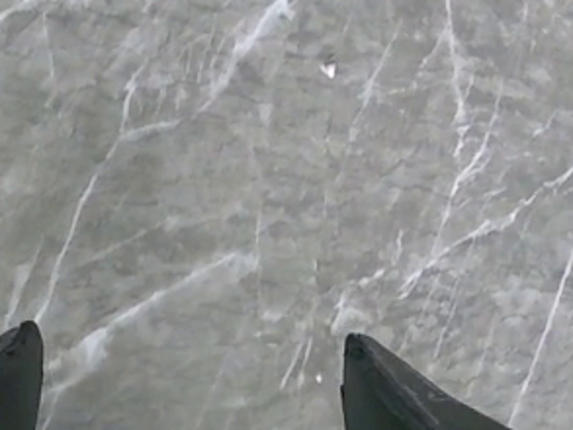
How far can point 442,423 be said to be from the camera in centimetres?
9.9

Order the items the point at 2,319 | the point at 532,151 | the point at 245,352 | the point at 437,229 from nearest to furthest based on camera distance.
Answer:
the point at 2,319 → the point at 245,352 → the point at 437,229 → the point at 532,151

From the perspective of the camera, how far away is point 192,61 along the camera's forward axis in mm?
362

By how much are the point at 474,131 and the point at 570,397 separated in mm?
181

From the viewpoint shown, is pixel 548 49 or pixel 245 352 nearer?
pixel 245 352

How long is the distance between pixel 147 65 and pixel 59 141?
5.6cm

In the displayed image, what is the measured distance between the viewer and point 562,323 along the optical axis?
491 mm

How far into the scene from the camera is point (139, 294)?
0.339 meters

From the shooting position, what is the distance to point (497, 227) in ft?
1.526

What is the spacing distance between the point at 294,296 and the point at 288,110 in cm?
9.3

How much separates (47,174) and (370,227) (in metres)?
0.174

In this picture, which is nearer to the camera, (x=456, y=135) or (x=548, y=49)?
(x=456, y=135)

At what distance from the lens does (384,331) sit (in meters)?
0.414

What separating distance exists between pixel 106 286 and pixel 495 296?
0.788 ft

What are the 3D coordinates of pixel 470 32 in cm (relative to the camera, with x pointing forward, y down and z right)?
(46.2, -10.6, 10.6)

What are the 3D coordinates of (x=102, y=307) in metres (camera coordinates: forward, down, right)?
(0.330, 0.041, -0.081)

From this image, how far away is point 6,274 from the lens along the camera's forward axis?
1.010ft

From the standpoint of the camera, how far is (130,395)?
13.14 inches

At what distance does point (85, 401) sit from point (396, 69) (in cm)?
24.2

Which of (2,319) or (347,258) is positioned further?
(347,258)

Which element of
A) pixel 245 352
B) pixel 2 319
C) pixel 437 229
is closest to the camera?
pixel 2 319

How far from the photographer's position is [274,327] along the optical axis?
1.235ft

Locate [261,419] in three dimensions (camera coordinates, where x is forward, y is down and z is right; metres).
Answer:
(0.370, 0.100, -0.013)
